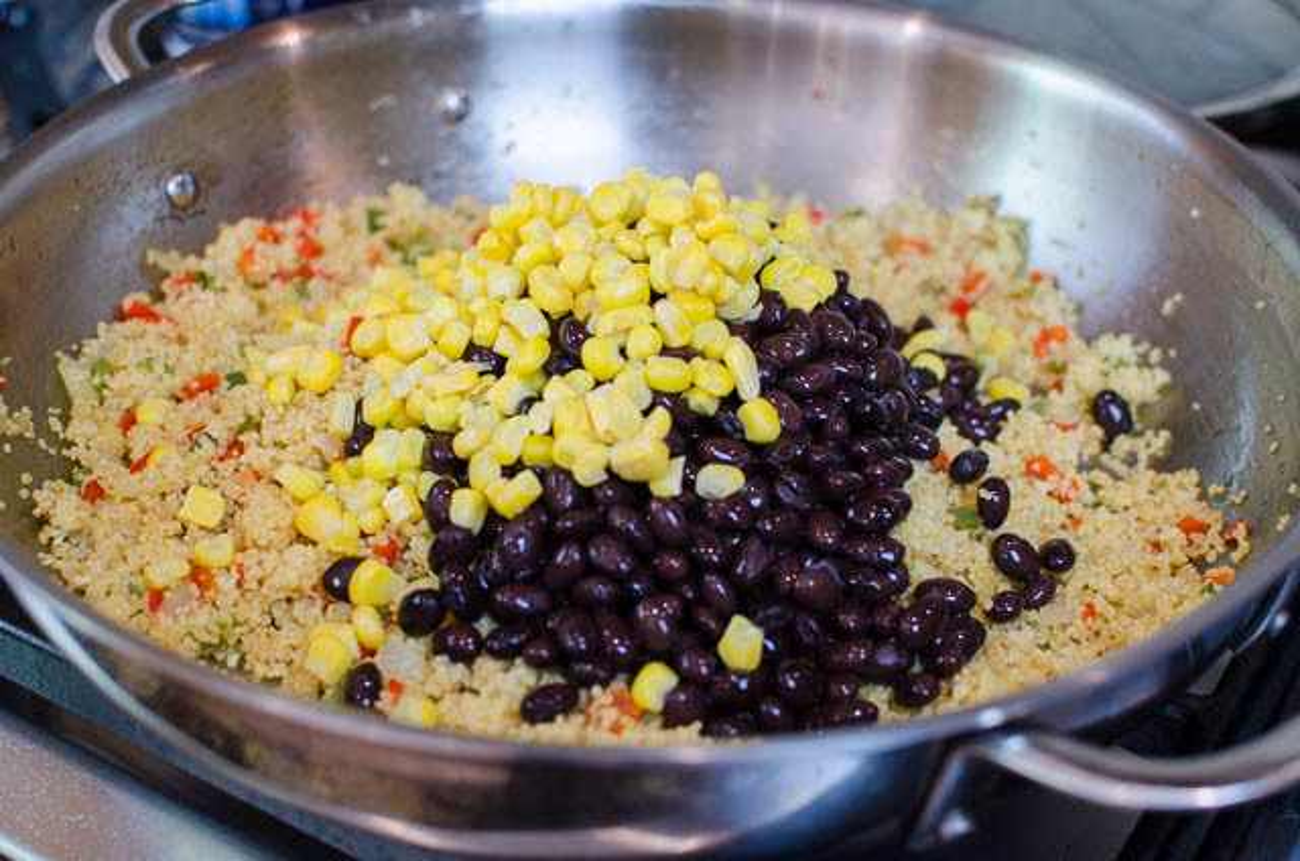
Operator: What's the distance to the food mixture in pan located at (628, 464) from the camera position? (Unit: centimetres) Just the number.
Robot: 34.9
Operator: i need the depth for the pile of black beans located at (740, 547)
(Unit: centimetres) Just the number.
Robot: 35.5
Operator: How far is the pile of corn located at (512, 309) from where the picture was taken? (Unit: centimetres) Just the number.
Robot: 38.6
Operator: What depth does the camera see the point at (484, 673) at? (Unit: centimetres) Just the number.
Robot: 34.7
Operator: The point at (740, 500) is how far from the camera? (Unit: centimetres) Just the number.
Robot: 35.5
Operator: For this image, is the point at (1166, 384) less than 20 cm away from the camera? (Y/N)
Robot: N
